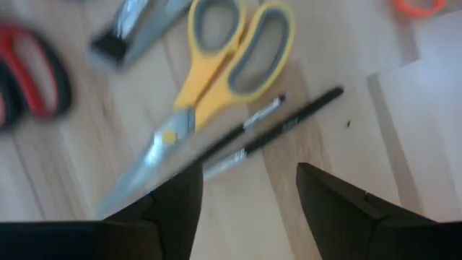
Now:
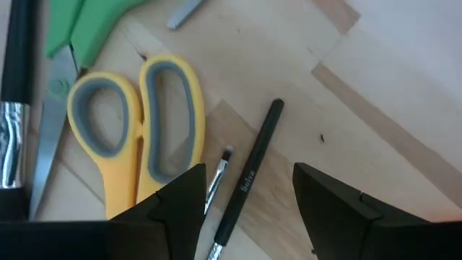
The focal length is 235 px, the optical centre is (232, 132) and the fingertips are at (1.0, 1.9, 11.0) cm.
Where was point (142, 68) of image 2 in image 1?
[262, 6]
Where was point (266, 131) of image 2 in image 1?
[317, 104]
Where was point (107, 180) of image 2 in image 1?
[193, 70]
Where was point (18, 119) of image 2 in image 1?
out of view
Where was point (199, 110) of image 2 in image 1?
[285, 58]
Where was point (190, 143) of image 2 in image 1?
[265, 77]
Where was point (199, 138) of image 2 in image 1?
[273, 77]
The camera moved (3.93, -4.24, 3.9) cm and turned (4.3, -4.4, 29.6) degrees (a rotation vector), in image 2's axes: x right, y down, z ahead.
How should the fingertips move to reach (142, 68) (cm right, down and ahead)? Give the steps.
Same point in image 1: (262, 6)
Lens distortion: small
Without the rotation = (262, 6) rotated by (-4.3, 4.4, -29.6) degrees = (218, 24)
Parallax in x = 218 - 142 = 76 px
Pixels from centre = 218 - 232 = -14 px
Depth = (focal length * move right - pixels from centre * move ahead) / parallax = (235 * 3.93 - (-14) * 3.9) / 76 = (923.55 - (-54.6)) / 76 = 978.15 / 76 = 12.9 cm
Right of the camera = (x - centre x) * depth / focal length = (142 - 232) * 12.9 / 235 = -4.9 cm
Down from the camera = (y - centre y) * depth / focal length = (68 - 132) * 12.9 / 235 = -3.5 cm
From the fingertips = (right, down, depth) - fingertips = (-4.9, -3.5, 12.9) - (1.0, 1.9, 11.0) = (-5.9, -5.4, 1.9) cm
Between the fingers? no
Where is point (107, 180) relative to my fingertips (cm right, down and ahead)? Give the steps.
Same point in image 1: (193, 70)
Lens distortion: small
Without the rotation = (193, 70) rotated by (-4.3, 4.4, -29.6) degrees = (191, 110)
Parallax in x = 191 - 107 = 84 px
Pixels from centre = 191 - 232 = -41 px
Depth = (focal length * move right - pixels from centre * move ahead) / parallax = (235 * 3.93 - (-41) * 3.9) / 84 = (923.55 - (-159.9)) / 84 = 1083.45 / 84 = 12.9 cm
Right of the camera ~ -7.0 cm
Down from the camera ~ 2.7 cm
From the fingertips = (right, down, depth) - fingertips = (-7.0, 2.7, 12.9) - (1.0, 1.9, 11.0) = (-8.0, 0.8, 1.9) cm
Between the fingers? no
